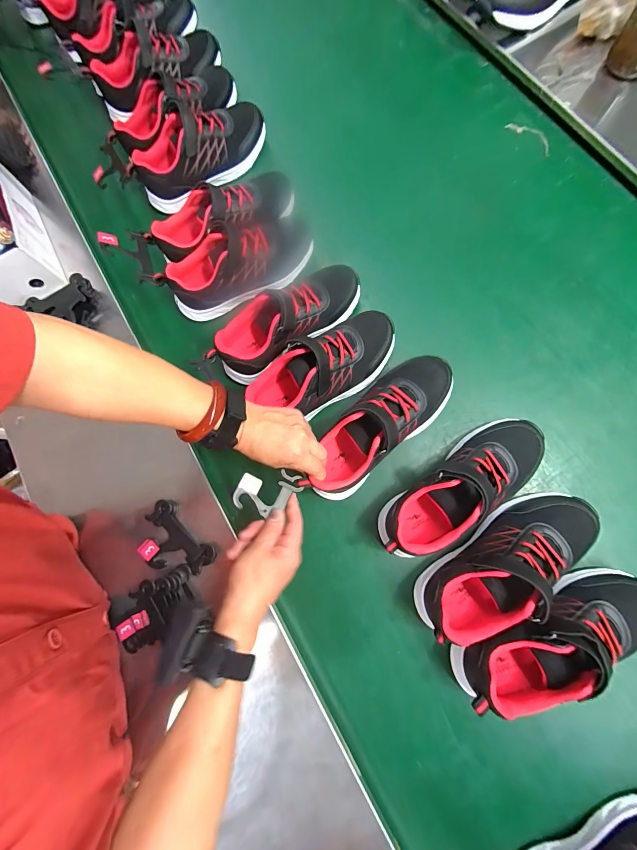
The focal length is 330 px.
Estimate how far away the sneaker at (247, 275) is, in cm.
50.1
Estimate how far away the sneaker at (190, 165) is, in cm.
55.6
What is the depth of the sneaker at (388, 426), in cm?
41.7
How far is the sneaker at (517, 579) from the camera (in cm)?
38.8
